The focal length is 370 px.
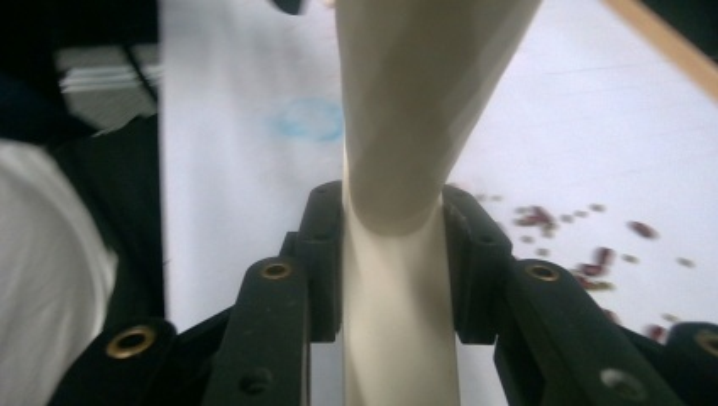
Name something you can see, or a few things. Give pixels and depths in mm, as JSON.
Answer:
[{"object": "close cream handle", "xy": [407, 127], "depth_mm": 69}]

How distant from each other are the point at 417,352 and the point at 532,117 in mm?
297

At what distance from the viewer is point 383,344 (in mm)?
78

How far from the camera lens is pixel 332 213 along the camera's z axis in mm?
90

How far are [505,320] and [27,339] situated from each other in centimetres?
23.3

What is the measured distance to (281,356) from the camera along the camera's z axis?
0.171 ft

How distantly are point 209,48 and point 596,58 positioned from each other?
38.8 centimetres

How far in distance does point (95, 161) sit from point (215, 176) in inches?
5.59

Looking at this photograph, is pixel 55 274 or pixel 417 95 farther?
pixel 55 274

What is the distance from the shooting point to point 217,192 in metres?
0.24

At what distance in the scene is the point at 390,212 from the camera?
90 millimetres

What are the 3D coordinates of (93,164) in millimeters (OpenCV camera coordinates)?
(-221, -32, 305)

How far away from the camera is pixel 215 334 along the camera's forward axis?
6.9 centimetres

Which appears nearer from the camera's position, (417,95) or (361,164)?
(417,95)

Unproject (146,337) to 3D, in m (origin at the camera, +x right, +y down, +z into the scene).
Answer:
(-0.034, 0.022, 0.059)

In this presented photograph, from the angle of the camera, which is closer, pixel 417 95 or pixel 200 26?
pixel 417 95

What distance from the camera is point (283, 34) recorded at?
1.123 ft

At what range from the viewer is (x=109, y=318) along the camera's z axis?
227mm
